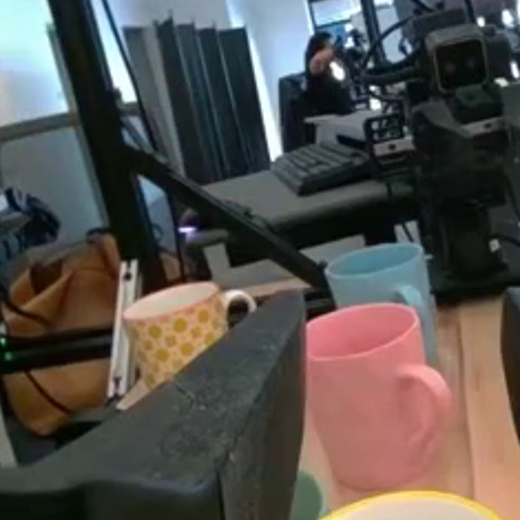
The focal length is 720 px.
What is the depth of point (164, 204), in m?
0.84
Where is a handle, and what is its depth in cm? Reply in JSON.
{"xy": [421, 379], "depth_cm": 43.2}
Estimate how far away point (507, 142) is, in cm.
58.5
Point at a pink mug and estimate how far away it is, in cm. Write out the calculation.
Position in the image: (377, 394)
Opposite edges: (344, 310), (408, 478)
Size in the image = sqrt((408 - 344)^2 + (478 - 310)^2) = 180 px
Physical size: about 12.0 cm
Distance from the camera = focal length * physical size / size in the image = 720 * 12.0 / 180 = 48.0 cm
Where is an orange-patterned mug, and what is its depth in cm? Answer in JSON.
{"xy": [175, 319], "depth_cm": 58.2}
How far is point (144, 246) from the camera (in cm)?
80.5
